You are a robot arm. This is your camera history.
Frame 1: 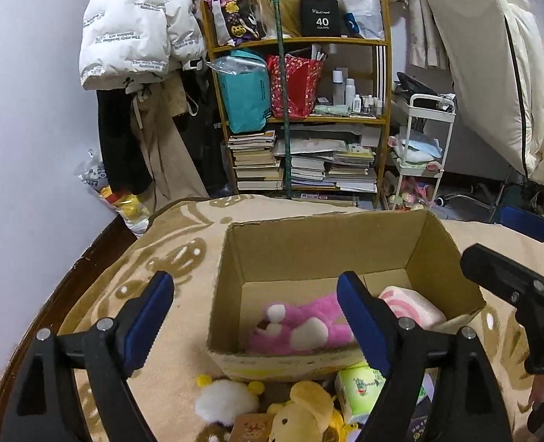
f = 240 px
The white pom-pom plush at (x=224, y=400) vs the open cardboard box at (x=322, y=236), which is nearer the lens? the white pom-pom plush
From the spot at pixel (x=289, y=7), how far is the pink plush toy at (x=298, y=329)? 972 millimetres
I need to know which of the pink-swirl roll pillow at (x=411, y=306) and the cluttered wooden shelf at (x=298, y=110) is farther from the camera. the cluttered wooden shelf
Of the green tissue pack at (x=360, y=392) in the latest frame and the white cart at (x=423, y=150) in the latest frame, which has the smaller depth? the green tissue pack
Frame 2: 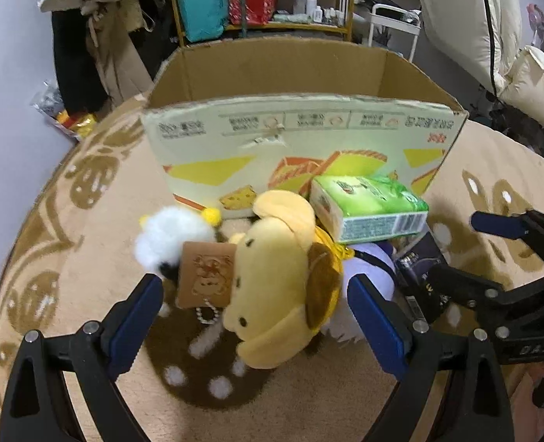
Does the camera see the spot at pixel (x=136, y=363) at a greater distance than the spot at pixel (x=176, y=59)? no
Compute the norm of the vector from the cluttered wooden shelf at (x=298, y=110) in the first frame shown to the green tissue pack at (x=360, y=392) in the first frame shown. 903 millimetres
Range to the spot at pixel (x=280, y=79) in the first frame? 779 millimetres
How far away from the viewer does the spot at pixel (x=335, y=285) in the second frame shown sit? 115 millimetres
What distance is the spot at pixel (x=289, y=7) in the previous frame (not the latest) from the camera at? 623 millimetres
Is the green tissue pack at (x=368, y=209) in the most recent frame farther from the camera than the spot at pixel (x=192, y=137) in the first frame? no
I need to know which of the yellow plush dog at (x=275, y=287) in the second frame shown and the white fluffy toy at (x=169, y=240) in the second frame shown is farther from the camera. the white fluffy toy
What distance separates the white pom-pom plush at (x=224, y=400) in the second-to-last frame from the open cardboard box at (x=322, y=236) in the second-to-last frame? 198 millimetres
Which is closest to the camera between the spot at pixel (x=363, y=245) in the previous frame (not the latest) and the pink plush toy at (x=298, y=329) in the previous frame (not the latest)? the pink plush toy at (x=298, y=329) in the previous frame (not the latest)
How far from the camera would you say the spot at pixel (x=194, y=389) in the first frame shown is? 211 millimetres
